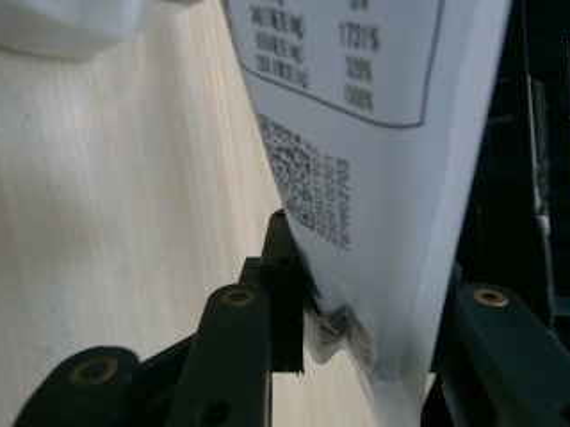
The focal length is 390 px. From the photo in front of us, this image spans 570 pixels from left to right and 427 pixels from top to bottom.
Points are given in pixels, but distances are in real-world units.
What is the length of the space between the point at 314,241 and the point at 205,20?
0.197 meters

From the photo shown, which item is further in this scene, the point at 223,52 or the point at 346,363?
the point at 346,363

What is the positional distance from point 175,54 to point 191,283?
12.0cm

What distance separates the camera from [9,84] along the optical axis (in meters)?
0.146

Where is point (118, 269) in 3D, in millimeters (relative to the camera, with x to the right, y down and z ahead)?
(-73, 25, 174)

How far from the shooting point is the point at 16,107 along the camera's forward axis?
0.147 metres

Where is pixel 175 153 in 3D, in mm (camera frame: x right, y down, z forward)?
(-55, -30, 202)

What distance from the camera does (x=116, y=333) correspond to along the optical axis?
0.172m

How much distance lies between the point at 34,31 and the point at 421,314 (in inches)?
6.24

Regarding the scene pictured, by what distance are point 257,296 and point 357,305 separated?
0.019 m

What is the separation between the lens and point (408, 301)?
6.5 centimetres

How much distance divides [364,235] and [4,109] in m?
0.145

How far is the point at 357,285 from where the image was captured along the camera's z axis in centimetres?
7.0

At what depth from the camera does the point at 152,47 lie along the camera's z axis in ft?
0.636

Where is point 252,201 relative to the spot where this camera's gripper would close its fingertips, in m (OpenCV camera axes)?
(-0.036, -0.014, 0.134)

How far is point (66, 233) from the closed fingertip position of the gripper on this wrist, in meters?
0.112

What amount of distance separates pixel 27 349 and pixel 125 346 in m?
0.039

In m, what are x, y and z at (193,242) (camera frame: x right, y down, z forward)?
(-0.048, 0.015, 0.207)

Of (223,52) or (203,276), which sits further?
(223,52)

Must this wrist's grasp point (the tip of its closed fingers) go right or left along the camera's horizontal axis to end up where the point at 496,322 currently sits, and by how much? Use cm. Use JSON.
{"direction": "right", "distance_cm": 2.0}

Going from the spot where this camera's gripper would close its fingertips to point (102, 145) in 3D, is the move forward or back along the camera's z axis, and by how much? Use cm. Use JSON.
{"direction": "forward", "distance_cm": 6.0}

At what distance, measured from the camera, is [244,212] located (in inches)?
9.44

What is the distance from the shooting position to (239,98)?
242mm

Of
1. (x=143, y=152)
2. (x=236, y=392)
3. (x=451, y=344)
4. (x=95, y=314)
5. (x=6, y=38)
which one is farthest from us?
(x=143, y=152)

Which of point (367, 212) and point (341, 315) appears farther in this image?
point (341, 315)

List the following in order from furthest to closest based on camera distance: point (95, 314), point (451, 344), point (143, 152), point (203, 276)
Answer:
1. point (203, 276)
2. point (143, 152)
3. point (95, 314)
4. point (451, 344)

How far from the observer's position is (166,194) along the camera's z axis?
19.6cm
